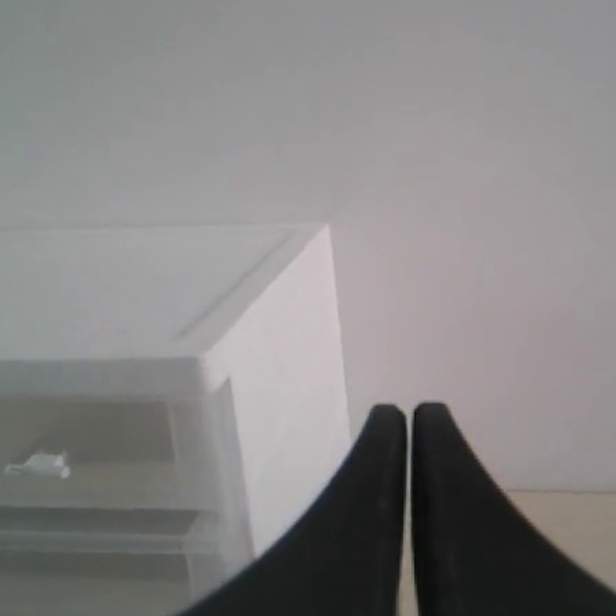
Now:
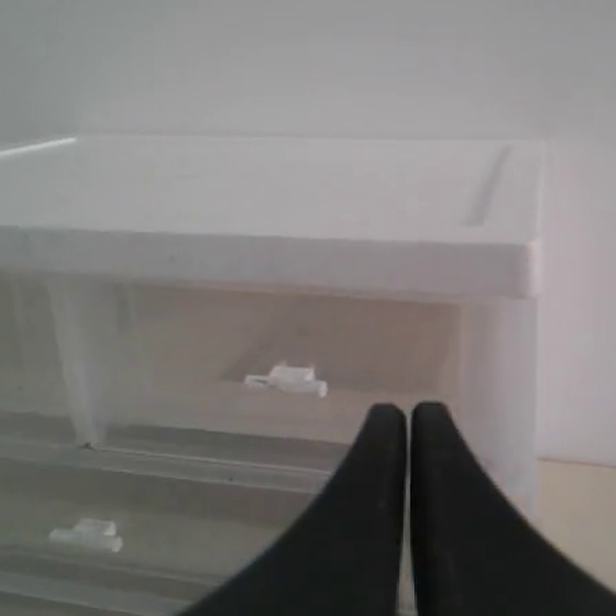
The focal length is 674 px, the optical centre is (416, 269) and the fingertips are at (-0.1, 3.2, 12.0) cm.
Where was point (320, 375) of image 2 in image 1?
[67, 460]
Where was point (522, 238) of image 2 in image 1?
[198, 350]
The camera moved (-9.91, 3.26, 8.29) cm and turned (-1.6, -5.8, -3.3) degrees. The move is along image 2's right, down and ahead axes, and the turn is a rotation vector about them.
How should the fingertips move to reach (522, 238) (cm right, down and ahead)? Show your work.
Same point in image 1: (198, 350)
Lens distortion: small
Without the rotation = (198, 350) rotated by (1.6, 5.8, 3.3) degrees = (268, 319)
Shift in x = 268 - 522 = -254 px
Pixels from centre = 268 - 416 = -148 px
Depth = (focal length * move right - pixels from centre * move ahead) / shift = (674 * (-9.91) - (-148) * 8.29) / (-254) = (-6679.34 - (-1226.92)) / (-254) = -5452.42 / (-254) = 21.5 cm
Right of the camera = (x - centre x) * depth / focal length = (522 - 416) * 21.5 / 674 = 3.4 cm
Down from the camera = (y - centre y) * depth / focal length = (238 - 269) * 21.5 / 674 = -1.0 cm
From the fingertips = (right, down, depth) - fingertips = (3.4, -1.0, 21.5) - (-0.1, 3.2, 12.0) = (3.5, -4.2, 9.5) cm
Would the fingertips close on that exact spot? no
